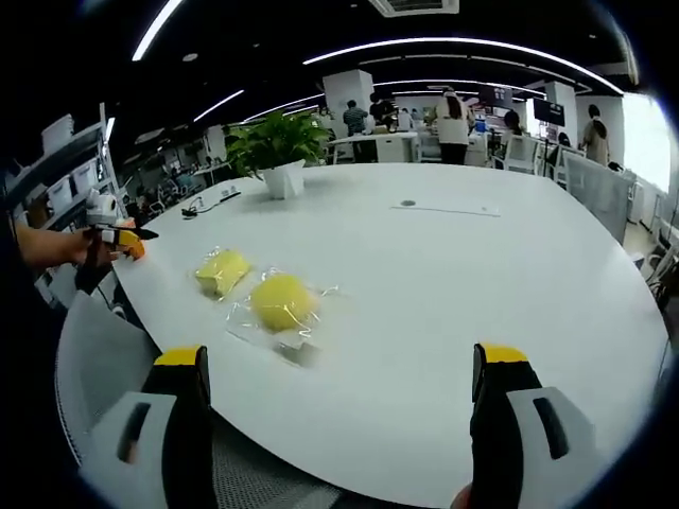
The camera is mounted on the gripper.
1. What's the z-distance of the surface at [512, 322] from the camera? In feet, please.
0.7
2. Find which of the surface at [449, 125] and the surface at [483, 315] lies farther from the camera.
surface at [449, 125]
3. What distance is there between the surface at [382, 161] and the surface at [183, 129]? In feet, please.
18.2
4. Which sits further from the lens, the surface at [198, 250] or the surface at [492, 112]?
surface at [492, 112]
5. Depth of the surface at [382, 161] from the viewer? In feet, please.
10.0
